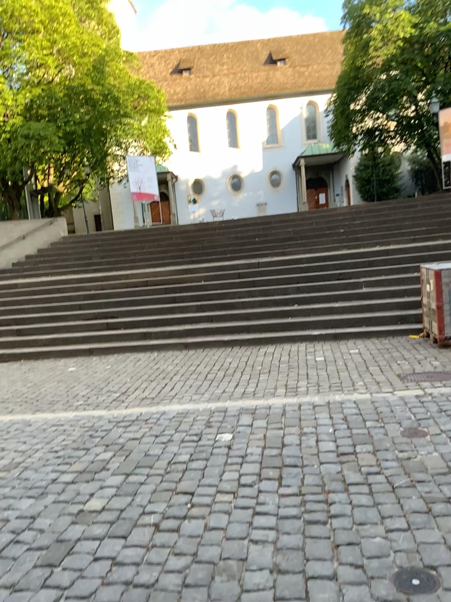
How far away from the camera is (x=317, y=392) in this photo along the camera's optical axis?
4.91 m

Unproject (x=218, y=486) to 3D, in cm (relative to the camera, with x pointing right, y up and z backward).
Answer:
(-4, -116, -302)

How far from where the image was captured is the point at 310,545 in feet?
7.51

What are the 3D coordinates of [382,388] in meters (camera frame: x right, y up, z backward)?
(1.53, -0.91, -4.84)

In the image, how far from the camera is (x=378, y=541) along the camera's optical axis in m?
2.27

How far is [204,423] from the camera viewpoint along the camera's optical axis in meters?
4.38

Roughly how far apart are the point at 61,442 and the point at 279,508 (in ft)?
7.40

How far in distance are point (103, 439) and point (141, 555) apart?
193 centimetres

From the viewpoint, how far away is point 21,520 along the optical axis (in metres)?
2.83

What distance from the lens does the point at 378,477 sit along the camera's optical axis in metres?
2.97

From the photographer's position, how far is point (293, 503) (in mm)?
2729

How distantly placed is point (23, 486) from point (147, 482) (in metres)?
0.85

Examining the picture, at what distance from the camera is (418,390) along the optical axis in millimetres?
4660

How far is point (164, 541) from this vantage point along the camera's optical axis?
2445mm

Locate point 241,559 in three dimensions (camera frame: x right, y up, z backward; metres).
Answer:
(0.08, -1.18, -2.21)
